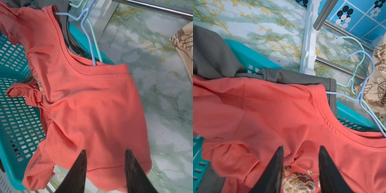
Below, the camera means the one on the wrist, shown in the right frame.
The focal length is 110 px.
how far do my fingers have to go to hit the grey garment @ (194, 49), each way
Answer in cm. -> left by 11.1, then up by 7.2, then forward by 5.9
